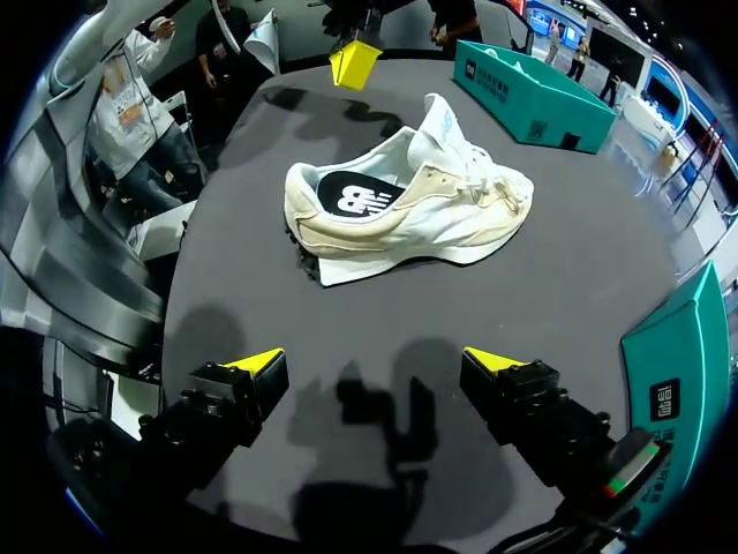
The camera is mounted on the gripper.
Range to the raised tongue near (x=444, y=121) in inches? Answer: 6.0 inches
Range to the dark insole near (x=361, y=196) in inches? Answer: 8.8 inches
Range to pixel (x=437, y=74) in inches? Answer: 22.5 inches
Range to pixel (x=363, y=372) in inches? Answer: 8.4 inches
